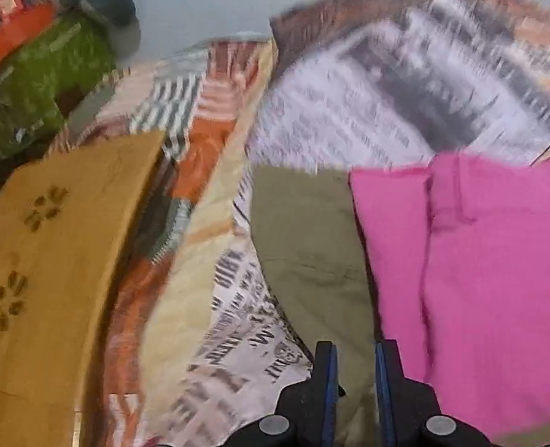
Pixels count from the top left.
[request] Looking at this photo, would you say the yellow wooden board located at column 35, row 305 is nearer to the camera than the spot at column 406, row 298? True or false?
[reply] false
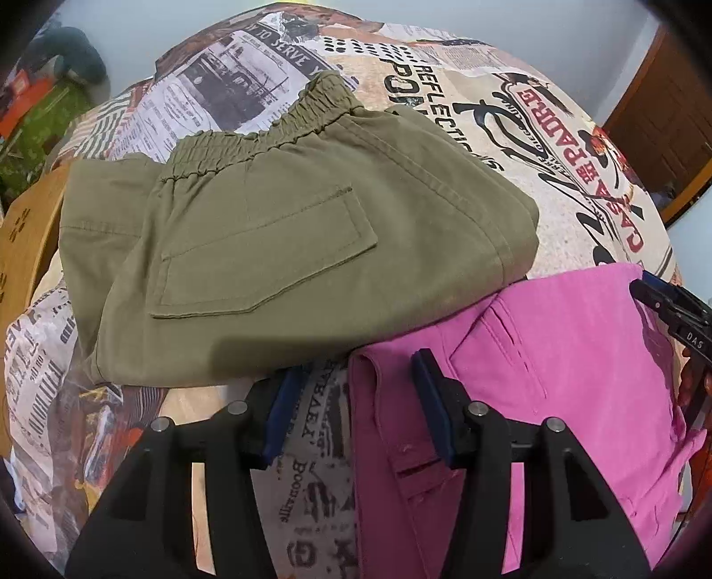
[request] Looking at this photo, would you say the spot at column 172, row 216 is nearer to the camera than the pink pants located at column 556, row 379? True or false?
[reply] false
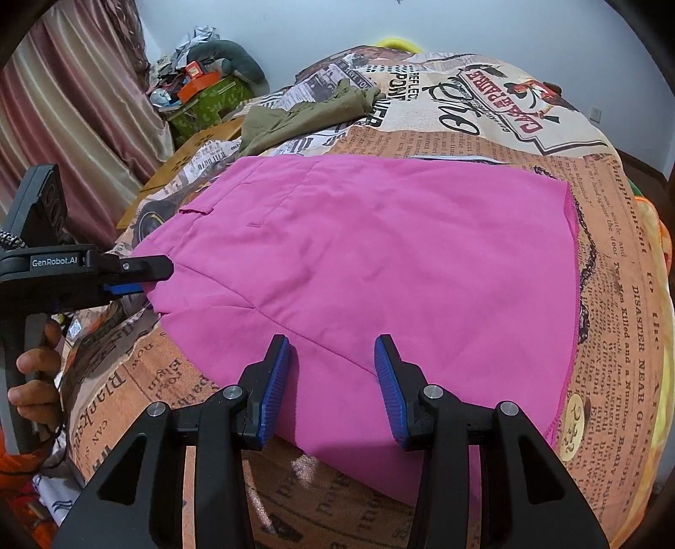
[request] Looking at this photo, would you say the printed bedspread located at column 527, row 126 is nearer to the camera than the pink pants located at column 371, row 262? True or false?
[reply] false
